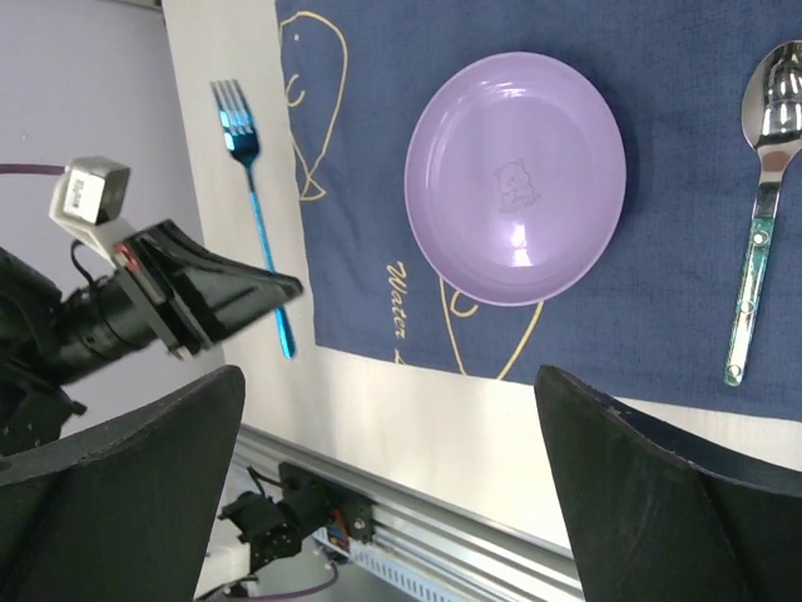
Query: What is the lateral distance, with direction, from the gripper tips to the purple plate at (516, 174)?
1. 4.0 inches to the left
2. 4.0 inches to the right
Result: 2
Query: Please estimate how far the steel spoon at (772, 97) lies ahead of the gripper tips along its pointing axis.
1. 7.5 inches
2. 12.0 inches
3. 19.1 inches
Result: 1
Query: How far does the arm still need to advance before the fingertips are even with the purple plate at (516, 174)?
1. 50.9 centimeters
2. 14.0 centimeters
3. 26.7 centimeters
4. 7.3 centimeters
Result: 3
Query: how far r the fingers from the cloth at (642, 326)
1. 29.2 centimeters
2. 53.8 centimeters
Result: 1
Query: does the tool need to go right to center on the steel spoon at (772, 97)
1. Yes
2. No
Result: 1
